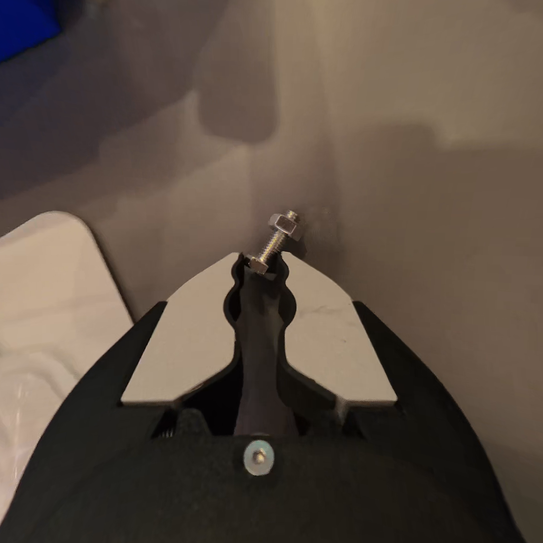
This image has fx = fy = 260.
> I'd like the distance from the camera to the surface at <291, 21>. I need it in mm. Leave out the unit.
158
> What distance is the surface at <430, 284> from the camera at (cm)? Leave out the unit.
14.1
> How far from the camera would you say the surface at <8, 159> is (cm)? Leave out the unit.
16.8
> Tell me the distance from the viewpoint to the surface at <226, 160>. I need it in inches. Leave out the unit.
6.1
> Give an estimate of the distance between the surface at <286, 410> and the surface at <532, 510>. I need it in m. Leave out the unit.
0.125
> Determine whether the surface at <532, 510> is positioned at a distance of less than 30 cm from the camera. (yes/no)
yes
